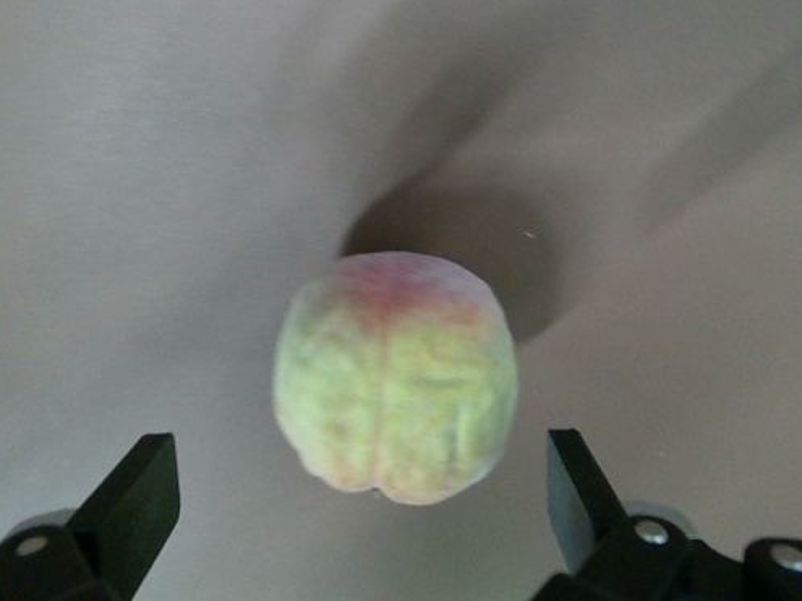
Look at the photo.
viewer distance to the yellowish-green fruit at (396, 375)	6 inches
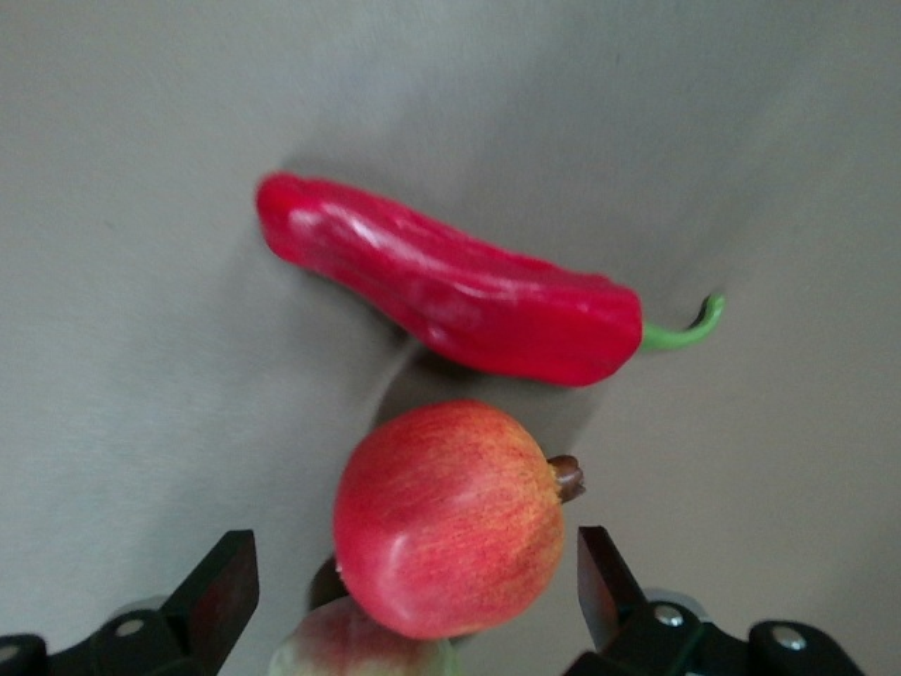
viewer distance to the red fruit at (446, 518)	6 inches
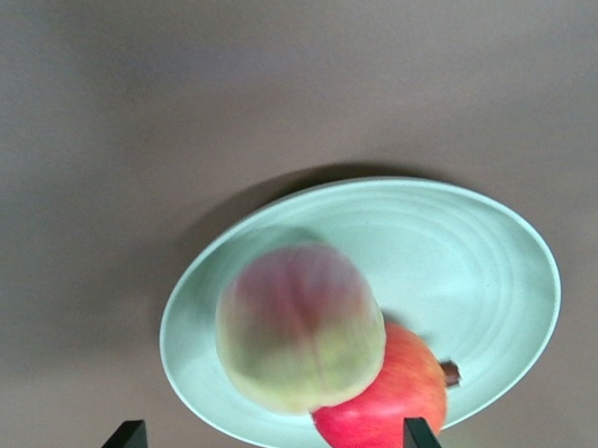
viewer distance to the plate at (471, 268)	10 inches
